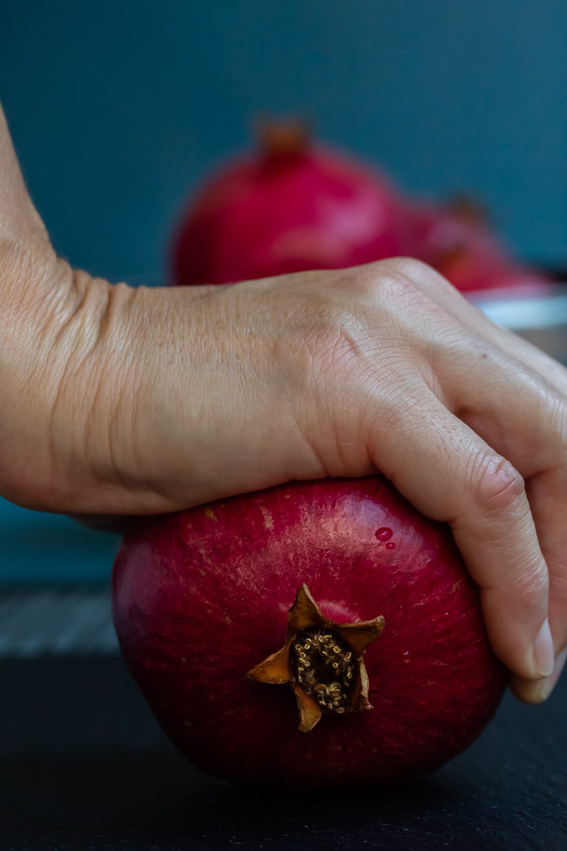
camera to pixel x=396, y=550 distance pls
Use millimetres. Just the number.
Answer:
329
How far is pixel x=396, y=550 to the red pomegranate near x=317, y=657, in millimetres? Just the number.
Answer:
31
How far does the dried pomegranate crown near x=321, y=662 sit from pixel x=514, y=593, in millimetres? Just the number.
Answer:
52
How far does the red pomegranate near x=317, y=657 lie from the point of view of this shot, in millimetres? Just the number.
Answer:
319
